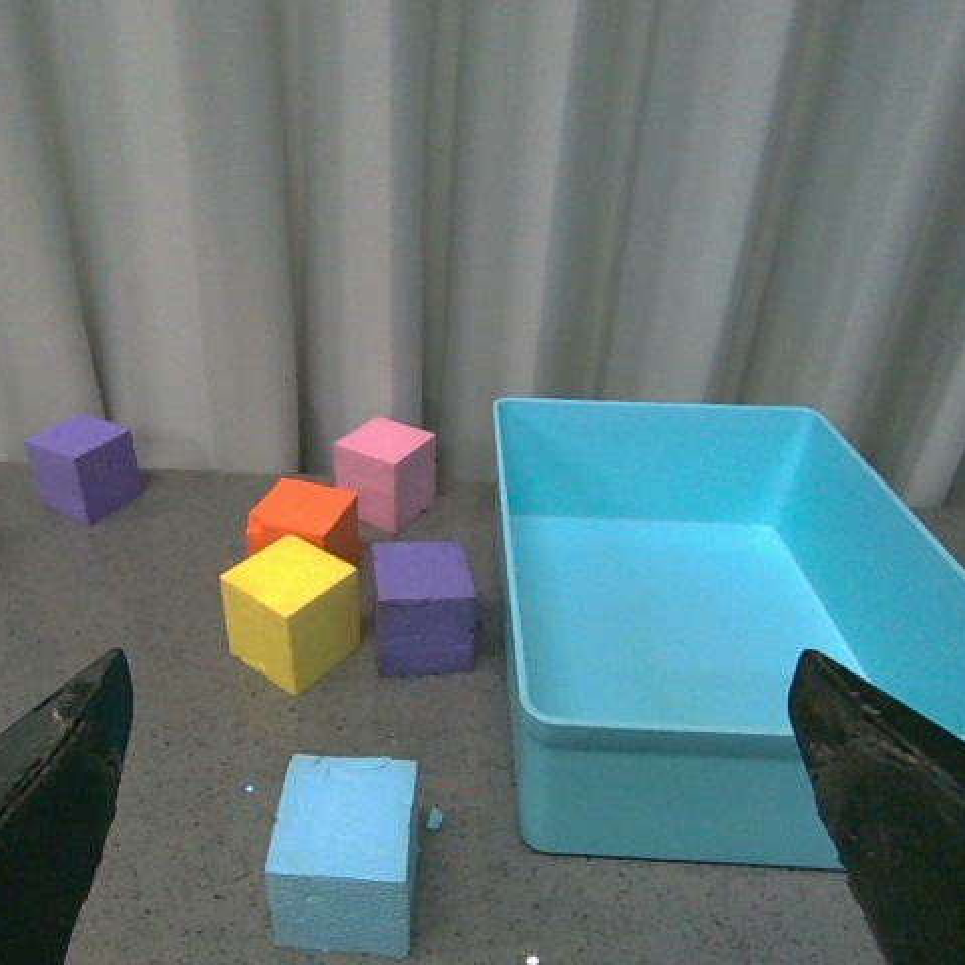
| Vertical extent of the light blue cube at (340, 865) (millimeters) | 57 |
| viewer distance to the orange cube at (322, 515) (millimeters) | 541 |
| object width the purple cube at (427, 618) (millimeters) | 58 |
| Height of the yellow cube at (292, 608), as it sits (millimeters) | 66 |
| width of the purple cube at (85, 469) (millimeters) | 83 |
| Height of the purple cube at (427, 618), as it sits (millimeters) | 63 |
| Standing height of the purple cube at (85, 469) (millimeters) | 63 |
